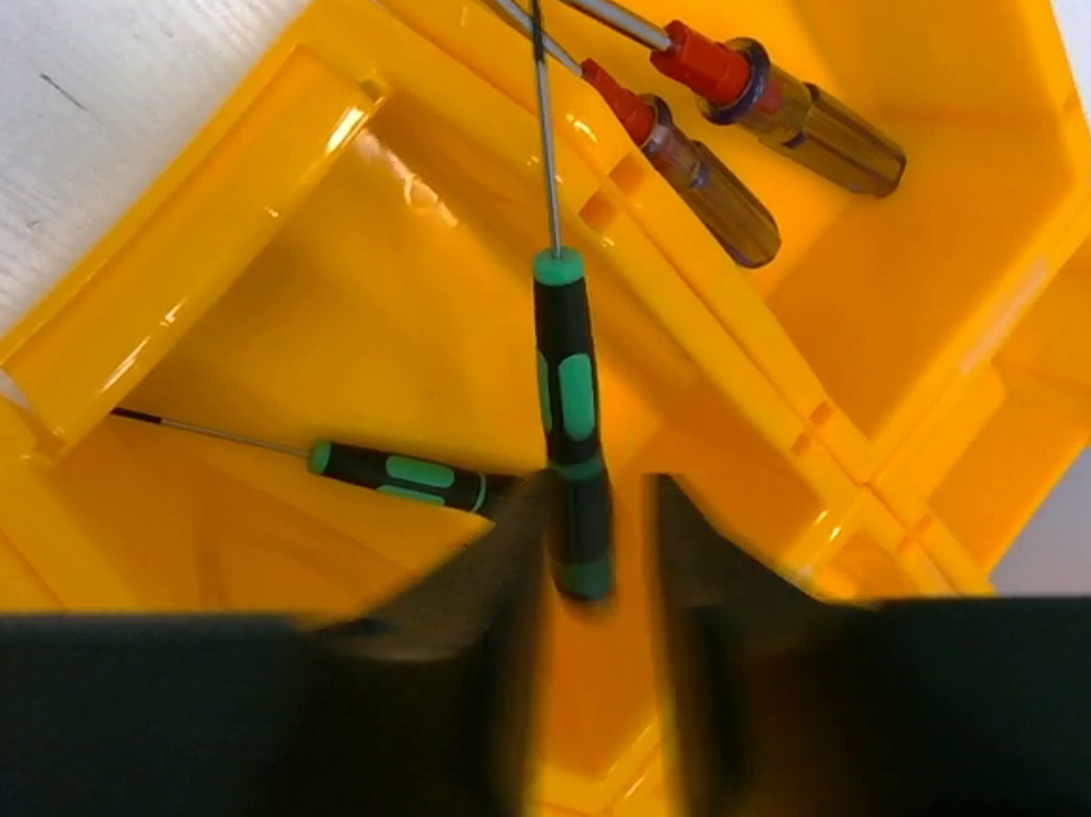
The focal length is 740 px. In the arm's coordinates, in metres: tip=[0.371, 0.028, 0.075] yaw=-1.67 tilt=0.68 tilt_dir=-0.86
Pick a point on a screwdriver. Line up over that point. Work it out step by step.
Screwdriver: at (419, 479)
Going straight down, the gripper lands at: (461, 360)
Gap right in the image: about -0.018 m
Gap up in the image: about -0.029 m
Image right, in the arm's axes = (cos(yaw), sin(yaw)) = (cos(-1.67), sin(-1.67)) = (-0.099, -0.995)
Image up, in the arm's axes = (-sin(yaw), cos(yaw)) = (0.995, -0.099)
Move = gap right * image right + gap up * image up = -0.018 * (-0.099, -0.995) + (-0.029) * (0.995, -0.099) = (-0.027, 0.021) m
Target = tip + move = (0.371, 0.028) + (-0.027, 0.021) = (0.344, 0.049) m
Distance to move = sqrt((-0.027)^2 + 0.021^2) = 0.034 m
Lined up before the move (within 0.02 m)? 0.034 >= 0.02, so no
